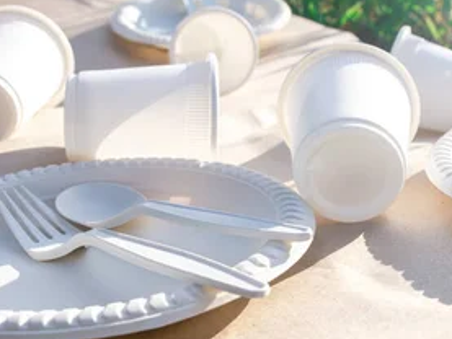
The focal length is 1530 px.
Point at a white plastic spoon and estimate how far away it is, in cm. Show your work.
Location: (137, 206)
Endpoints: (56, 199), (310, 235)
Size in the image = sqrt((310 - 56)^2 + (235 - 199)^2) = 257 px
Physical size ≈ 13.2 cm
Distance = focal length * physical size / size in the image = 1530 * 13.2 / 257 = 78.6 cm
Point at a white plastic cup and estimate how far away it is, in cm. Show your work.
Location: (350, 129)
Endpoints: (348, 44), (350, 220)
Size in the image = sqrt((350 - 348)^2 + (220 - 44)^2) = 176 px
Physical size ≈ 9.6 cm
Distance = focal length * physical size / size in the image = 1530 * 9.6 / 176 = 83.5 cm
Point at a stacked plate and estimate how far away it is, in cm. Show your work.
Location: (173, 12)
Endpoints: (111, 22), (286, 4)
Size in the image = sqrt((286 - 111)^2 + (22 - 4)^2) = 176 px
Physical size ≈ 16.1 cm
Distance = focal length * physical size / size in the image = 1530 * 16.1 / 176 = 140.0 cm
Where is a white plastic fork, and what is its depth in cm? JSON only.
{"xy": [126, 248], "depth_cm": 71.3}
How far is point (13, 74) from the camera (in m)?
1.012
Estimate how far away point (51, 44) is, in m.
1.061
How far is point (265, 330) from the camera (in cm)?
73.5
